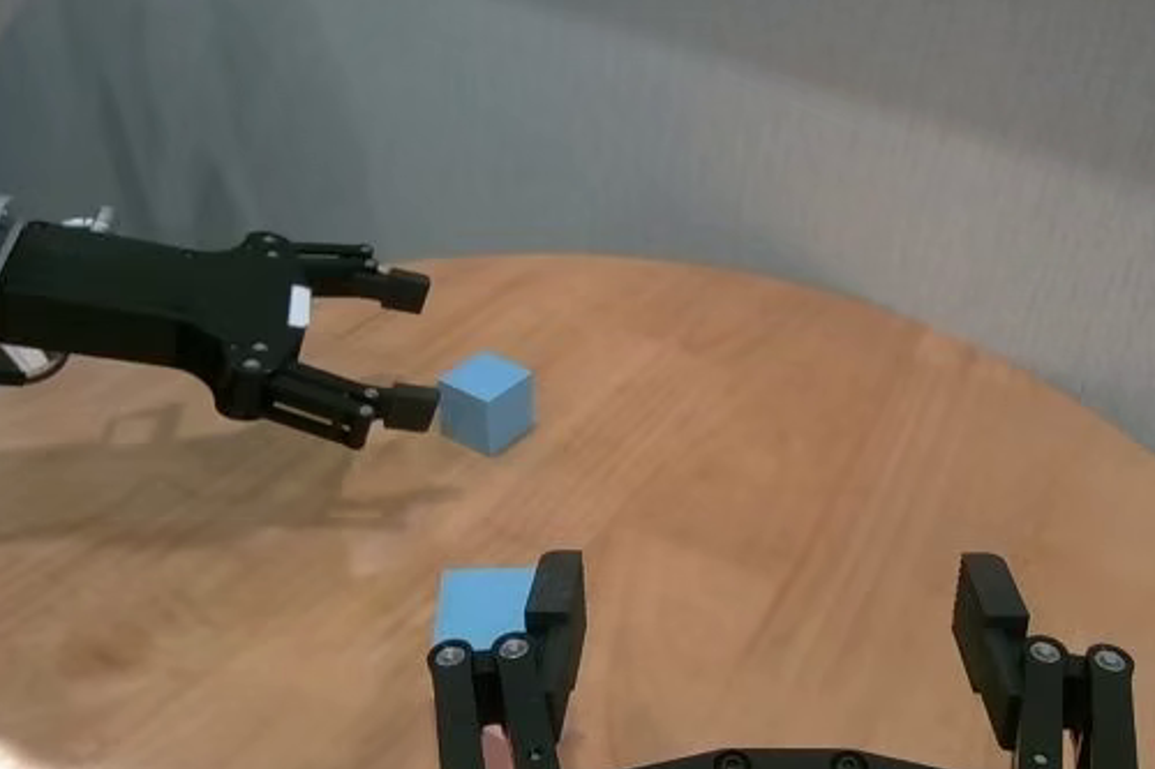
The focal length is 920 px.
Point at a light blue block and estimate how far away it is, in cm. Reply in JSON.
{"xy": [488, 396], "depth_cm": 39.5}
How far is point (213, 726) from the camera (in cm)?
28.1
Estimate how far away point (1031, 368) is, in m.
0.515
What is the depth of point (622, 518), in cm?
38.0
